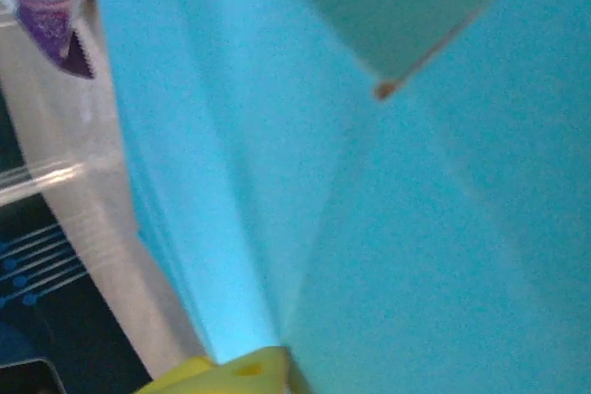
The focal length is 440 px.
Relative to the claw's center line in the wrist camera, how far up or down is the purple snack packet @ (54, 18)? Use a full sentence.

On the wrist cam picture, the purple snack packet @ (54, 18) is away from where the fingers aim, vertically, by 2.4 in up.

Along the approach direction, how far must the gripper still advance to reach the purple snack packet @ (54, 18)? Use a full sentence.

Ignoring sideways offset, the purple snack packet @ (54, 18) is ahead of the fingertips along the approach axis by 6.3 in.

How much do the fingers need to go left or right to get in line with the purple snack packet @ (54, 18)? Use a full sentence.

Compared with the fingertips, the purple snack packet @ (54, 18) sits off to the side by 5.0 in to the left.

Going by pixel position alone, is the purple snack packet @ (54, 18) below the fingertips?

No.

